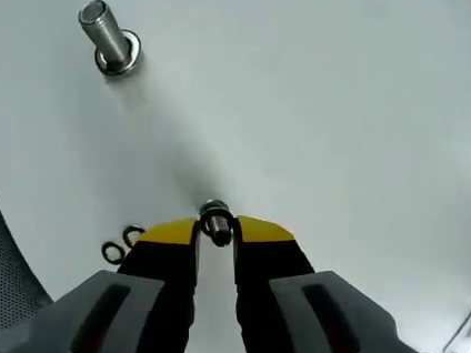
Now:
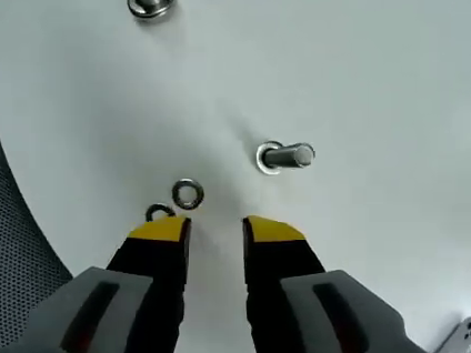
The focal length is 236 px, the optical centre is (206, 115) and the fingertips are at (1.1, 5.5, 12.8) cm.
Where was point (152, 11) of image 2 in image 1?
[118, 68]
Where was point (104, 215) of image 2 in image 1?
[77, 236]
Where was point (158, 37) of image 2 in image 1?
[123, 92]
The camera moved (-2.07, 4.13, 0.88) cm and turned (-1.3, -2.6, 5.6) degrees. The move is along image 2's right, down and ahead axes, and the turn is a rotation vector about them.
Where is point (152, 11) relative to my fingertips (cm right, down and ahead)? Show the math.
Match in image 1: (118, 68)
Lens distortion: too large to triangulate
Estimated depth ≈ 14.6 cm
Right of the camera ≈ -3.6 cm
Down from the camera ≈ -7.1 cm
From the fingertips = (right, down, depth) − fingertips = (-3.6, -7.1, 14.6) − (1.1, 5.5, 12.8) = (-4.7, -12.6, 1.8) cm
Between the fingers? no
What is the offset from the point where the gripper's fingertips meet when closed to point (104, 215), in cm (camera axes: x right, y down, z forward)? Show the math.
Match in image 1: (77, 236)
Lens distortion: too large to triangulate
Estimated depth ≈ 13.6 cm
Right of the camera ≈ -6.7 cm
Down from the camera ≈ 6.7 cm
From the fingertips = (right, down, depth) − fingertips = (-6.7, 6.7, 13.6) − (1.1, 5.5, 12.8) = (-7.8, 1.2, 0.8) cm
Between the fingers? no
